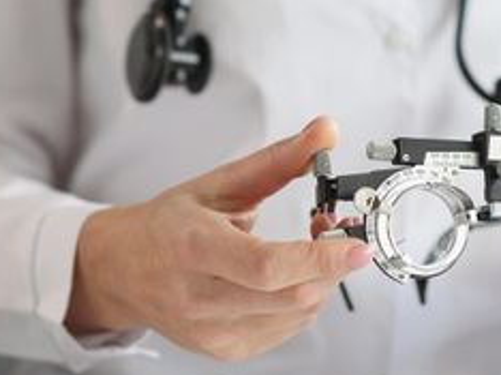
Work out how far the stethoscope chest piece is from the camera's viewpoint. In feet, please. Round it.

5 ft

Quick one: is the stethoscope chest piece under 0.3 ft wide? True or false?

true

